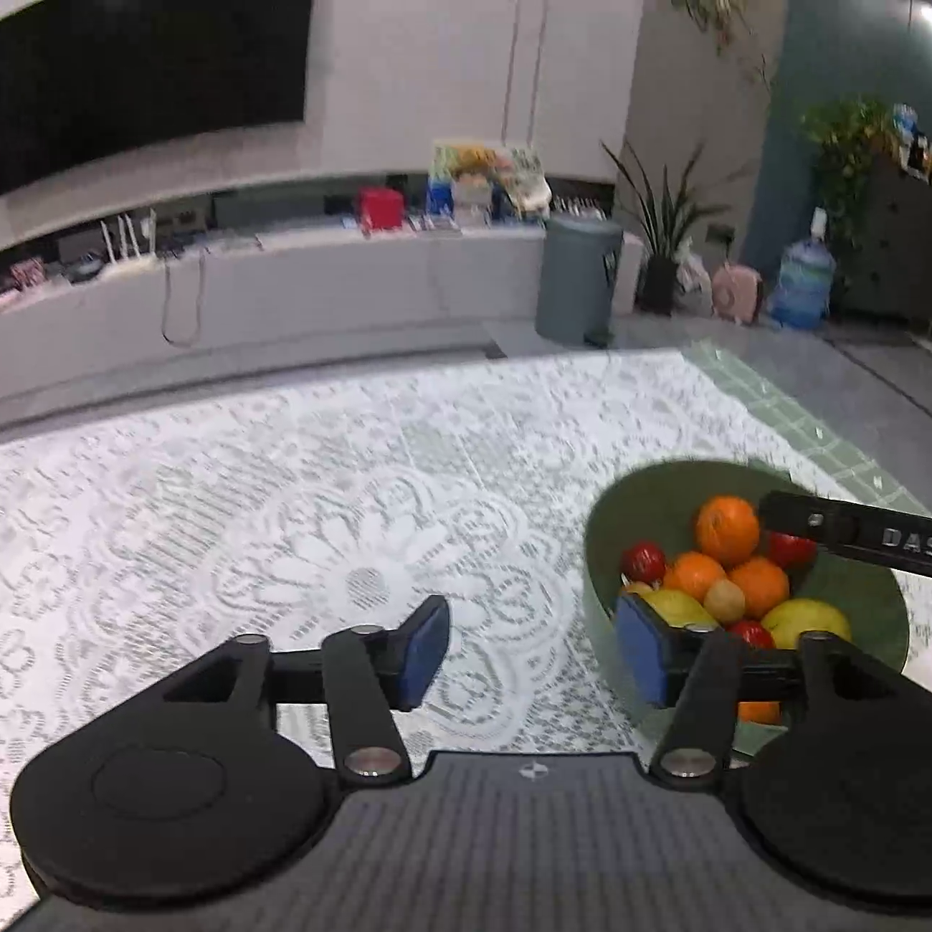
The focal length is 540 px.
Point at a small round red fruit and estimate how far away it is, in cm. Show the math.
Position in the image: (643, 564)
Endpoints: (621, 557), (665, 565)
Size in pixels = sqrt((665 - 621)**2 + (565 - 557)**2) = 45 px
Physical size ~ 2.8 cm
Depth = focal length * physical size / size in pixels = 540 * 2.8 / 45 = 33.6 cm
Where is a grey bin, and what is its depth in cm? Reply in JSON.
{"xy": [583, 250], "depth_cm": 152.2}
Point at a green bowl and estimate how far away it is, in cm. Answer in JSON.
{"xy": [655, 502], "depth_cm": 33.5}
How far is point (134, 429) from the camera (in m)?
0.43
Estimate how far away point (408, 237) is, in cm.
151.2
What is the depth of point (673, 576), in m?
0.32
